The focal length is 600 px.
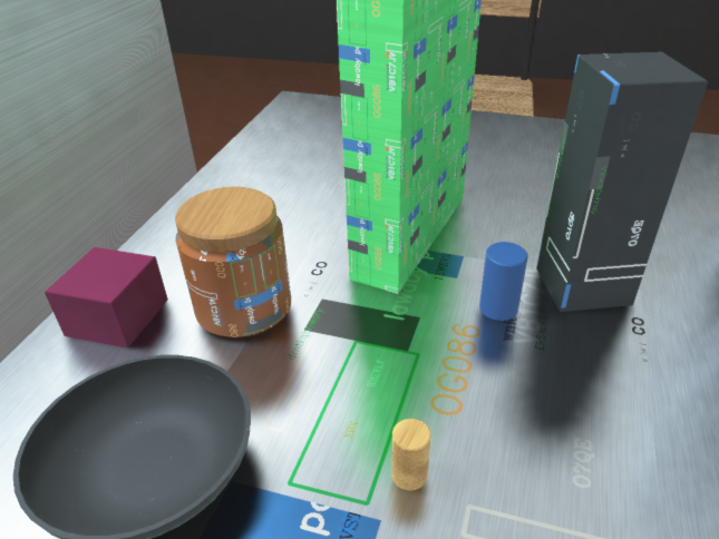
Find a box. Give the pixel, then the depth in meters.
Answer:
[614,175], 0.438 meters

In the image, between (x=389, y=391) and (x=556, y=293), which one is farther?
(x=556, y=293)

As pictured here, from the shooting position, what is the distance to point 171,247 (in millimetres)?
616

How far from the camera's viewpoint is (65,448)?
1.336 ft

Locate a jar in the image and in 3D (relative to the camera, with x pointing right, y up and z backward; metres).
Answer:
(233, 261), at (-0.093, 0.006, -0.454)

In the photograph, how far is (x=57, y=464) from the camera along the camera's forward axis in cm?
39.7

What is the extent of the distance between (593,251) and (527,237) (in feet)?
0.45

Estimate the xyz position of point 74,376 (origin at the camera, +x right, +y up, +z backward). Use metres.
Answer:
(-0.220, -0.083, -0.479)

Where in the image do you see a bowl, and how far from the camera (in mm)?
(133, 450), 417 mm

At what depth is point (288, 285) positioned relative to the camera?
20.28 inches

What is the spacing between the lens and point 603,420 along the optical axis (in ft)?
1.40

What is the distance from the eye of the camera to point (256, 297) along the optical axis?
1.581ft

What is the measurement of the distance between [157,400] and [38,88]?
487 mm

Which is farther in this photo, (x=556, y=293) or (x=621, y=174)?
(x=556, y=293)

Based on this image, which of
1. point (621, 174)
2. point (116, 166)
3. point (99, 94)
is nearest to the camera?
point (621, 174)

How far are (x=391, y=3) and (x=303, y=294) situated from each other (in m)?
0.26

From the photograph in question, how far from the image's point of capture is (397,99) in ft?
1.43

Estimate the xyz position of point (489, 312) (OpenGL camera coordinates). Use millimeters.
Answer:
(114, -37, -512)

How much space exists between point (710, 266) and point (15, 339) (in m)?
0.80

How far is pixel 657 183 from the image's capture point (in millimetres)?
446
